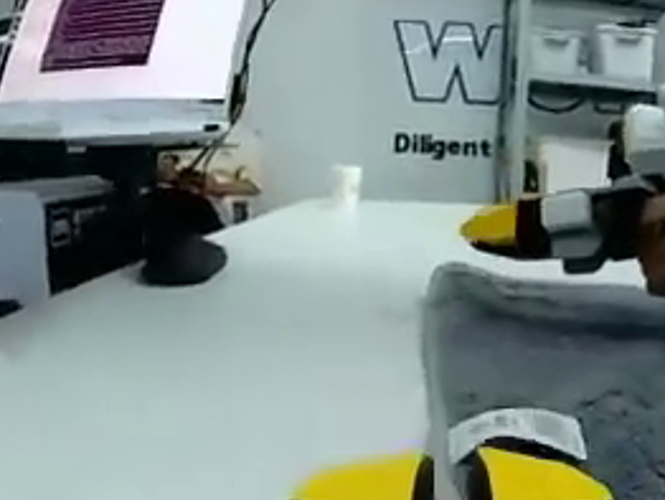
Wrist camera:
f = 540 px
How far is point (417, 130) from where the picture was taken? Point (417, 130) sits about 2.910 m away.
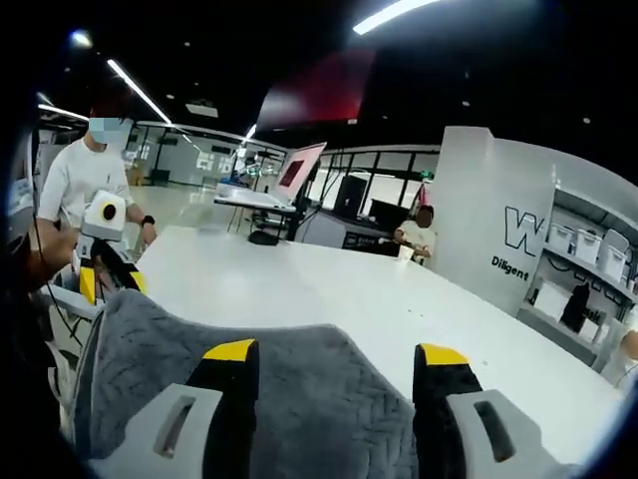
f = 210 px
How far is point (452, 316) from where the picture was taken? Point (452, 316) sits about 0.459 m away.
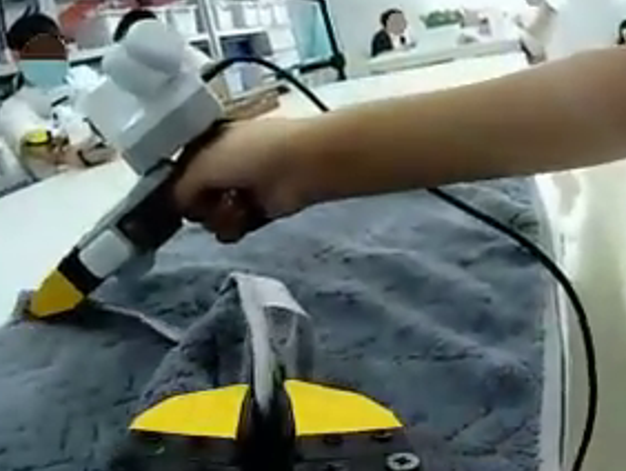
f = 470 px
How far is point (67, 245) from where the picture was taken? Point (67, 245) sits about 0.476 m away.
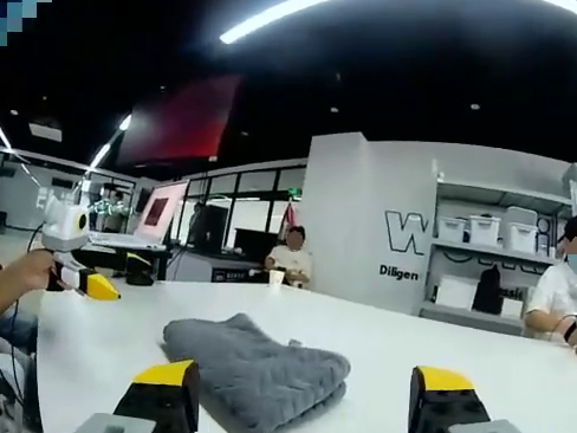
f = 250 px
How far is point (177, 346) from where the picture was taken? Point (177, 346) sits about 0.295 m away.
